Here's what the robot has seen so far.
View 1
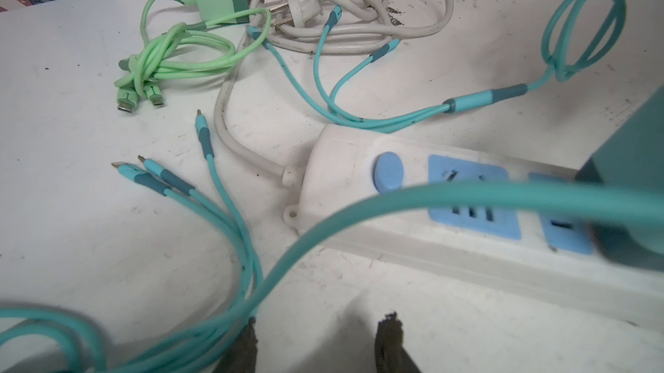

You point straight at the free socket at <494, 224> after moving 7.1 cm to the right and 3.6 cm up.
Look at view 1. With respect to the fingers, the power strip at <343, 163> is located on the right.
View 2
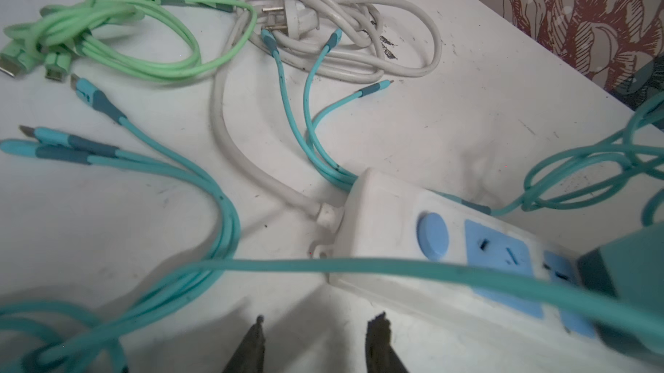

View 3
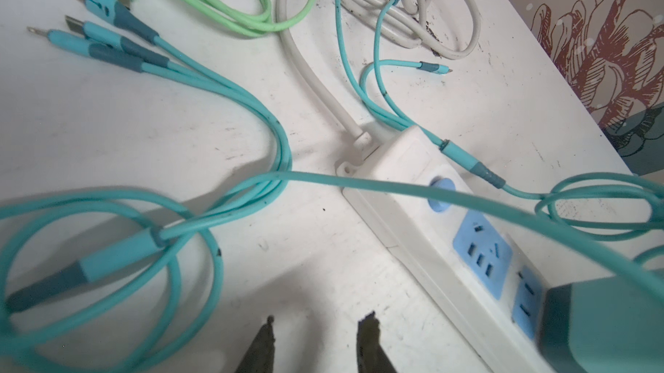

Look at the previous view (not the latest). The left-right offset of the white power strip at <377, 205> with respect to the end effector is 2.9 cm to the right.
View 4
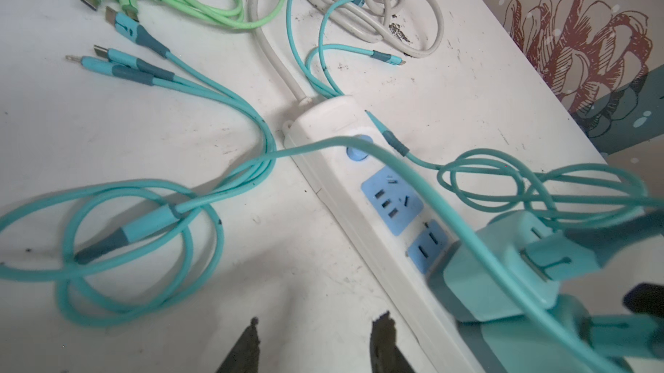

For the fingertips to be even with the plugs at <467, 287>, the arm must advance 2.0 cm.
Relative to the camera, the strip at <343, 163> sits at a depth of 14.0 cm.
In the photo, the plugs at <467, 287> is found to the right of the gripper.
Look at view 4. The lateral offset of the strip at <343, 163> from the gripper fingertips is 1.9 cm to the right.
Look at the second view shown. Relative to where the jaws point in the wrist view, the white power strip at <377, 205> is 3.6 cm up.
